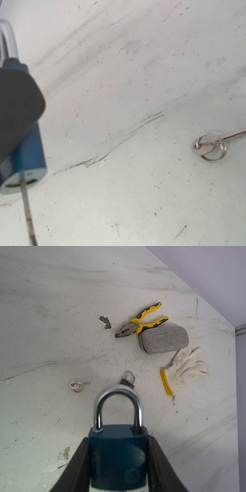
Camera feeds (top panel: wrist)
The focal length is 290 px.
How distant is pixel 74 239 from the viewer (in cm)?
29.1

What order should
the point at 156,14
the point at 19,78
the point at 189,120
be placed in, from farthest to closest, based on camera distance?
the point at 156,14, the point at 189,120, the point at 19,78

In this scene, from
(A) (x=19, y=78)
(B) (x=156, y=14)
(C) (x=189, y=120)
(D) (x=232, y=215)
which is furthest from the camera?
(B) (x=156, y=14)

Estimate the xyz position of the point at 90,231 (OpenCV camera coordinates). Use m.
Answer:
(-0.034, 0.096, 0.285)

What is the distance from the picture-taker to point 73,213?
30.3 cm

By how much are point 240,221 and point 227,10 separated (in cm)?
16.4

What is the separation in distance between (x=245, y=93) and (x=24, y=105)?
206 millimetres

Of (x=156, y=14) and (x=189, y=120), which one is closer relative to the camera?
(x=189, y=120)

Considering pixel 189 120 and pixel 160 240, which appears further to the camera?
pixel 189 120

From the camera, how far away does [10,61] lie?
0.093m

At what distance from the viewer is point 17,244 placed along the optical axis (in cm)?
33.4

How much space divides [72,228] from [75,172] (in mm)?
54

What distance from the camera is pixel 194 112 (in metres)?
0.269

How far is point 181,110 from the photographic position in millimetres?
277

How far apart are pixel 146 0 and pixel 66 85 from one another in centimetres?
13.6

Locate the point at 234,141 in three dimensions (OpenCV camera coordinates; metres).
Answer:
(0.075, 0.011, 0.245)

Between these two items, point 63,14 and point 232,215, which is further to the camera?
point 63,14

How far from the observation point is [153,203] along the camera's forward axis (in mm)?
261

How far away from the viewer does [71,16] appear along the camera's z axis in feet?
1.403

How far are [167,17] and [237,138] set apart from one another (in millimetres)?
140

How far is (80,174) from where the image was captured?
1.033ft

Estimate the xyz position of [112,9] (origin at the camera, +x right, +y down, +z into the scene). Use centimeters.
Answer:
(-1.6, -13.8, 37.9)

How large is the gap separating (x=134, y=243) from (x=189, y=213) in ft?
0.167
